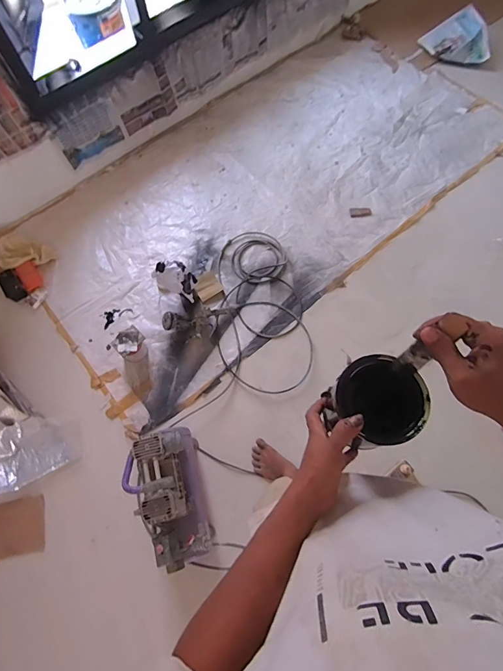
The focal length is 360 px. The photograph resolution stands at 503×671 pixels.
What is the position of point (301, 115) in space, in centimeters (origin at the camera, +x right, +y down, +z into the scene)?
(26.5, -117.4, 197.4)

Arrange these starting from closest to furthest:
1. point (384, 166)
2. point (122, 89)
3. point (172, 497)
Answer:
point (172, 497)
point (122, 89)
point (384, 166)

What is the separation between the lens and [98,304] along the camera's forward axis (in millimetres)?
1613

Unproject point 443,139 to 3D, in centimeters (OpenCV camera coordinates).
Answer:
(96.9, -98.7, 187.7)

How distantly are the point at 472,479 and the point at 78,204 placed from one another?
198.5 centimetres

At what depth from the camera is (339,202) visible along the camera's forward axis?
1.78m

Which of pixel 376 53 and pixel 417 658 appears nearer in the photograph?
pixel 417 658

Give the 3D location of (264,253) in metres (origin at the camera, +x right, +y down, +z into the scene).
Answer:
(0.057, -0.373, 1.669)

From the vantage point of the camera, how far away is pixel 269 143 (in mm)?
1915

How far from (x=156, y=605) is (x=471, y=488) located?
3.798 ft

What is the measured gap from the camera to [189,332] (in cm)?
151.6

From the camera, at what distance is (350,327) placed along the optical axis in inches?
62.65

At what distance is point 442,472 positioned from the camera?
4.147 feet

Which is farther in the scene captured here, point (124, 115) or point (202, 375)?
point (124, 115)

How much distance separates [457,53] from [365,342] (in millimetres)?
1733

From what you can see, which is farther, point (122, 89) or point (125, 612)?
point (122, 89)

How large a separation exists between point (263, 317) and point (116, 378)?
0.66 metres

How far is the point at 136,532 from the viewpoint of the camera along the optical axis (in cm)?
131.0

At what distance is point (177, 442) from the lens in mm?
1027

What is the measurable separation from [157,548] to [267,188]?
1.58 m

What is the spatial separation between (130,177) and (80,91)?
390 millimetres

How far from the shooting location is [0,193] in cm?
164.7

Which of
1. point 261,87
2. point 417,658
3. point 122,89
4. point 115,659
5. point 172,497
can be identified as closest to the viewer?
point 417,658
